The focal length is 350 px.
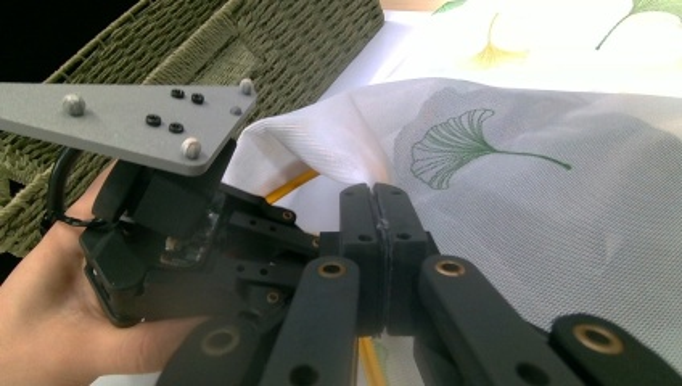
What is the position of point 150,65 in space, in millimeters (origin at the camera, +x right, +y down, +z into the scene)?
(-251, -169, 460)

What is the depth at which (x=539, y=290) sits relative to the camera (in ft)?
0.56

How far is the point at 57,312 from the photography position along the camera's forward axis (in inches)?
5.73

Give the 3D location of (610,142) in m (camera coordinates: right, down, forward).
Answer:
(0.149, -0.028, 0.191)

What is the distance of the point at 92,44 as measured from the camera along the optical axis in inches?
16.17

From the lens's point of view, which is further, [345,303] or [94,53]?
[94,53]

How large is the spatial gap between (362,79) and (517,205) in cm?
20.7

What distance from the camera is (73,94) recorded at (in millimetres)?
109

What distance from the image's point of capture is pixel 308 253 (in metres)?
0.17

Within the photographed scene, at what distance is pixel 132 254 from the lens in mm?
132

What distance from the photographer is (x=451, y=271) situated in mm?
72

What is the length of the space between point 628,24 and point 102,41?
52.1 cm

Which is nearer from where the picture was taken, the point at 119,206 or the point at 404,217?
the point at 404,217

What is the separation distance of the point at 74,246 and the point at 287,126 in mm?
111

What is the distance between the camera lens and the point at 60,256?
151mm

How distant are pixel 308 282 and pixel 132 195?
0.287ft

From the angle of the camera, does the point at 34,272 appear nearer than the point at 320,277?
No

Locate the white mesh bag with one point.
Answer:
[515, 169]
